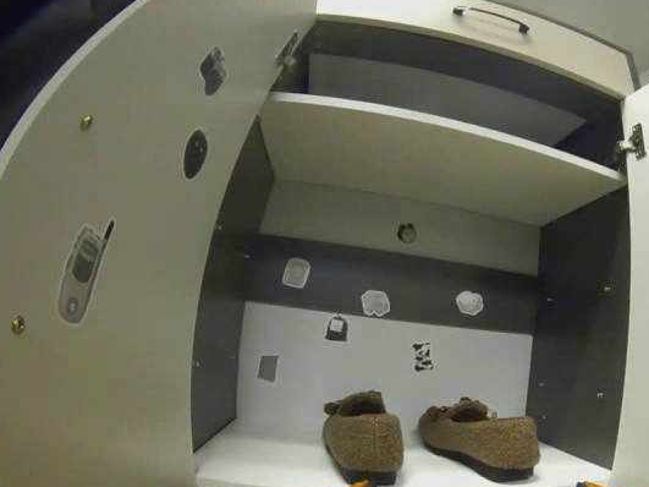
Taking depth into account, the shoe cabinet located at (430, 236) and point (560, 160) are 10.2 in apart.
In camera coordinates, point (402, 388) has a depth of 22.2 in.
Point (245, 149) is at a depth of 18.0 in.
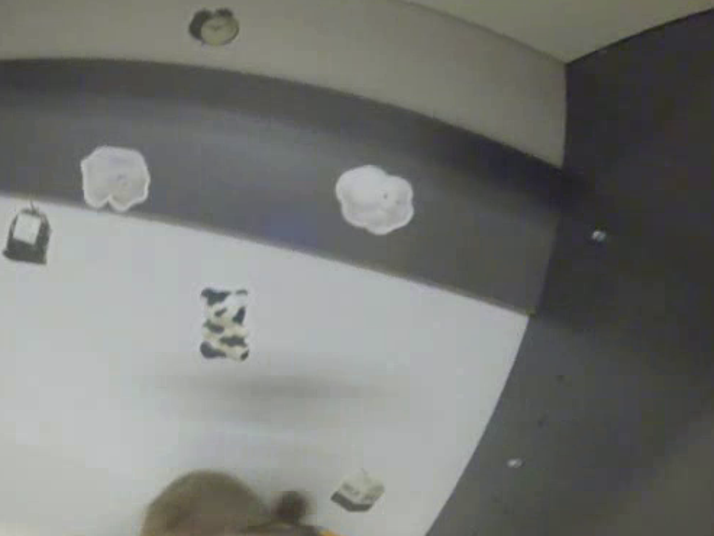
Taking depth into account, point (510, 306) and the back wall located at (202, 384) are 8.5 in apart.
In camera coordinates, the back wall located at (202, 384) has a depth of 11.0 in.
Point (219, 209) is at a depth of 10.8 in.
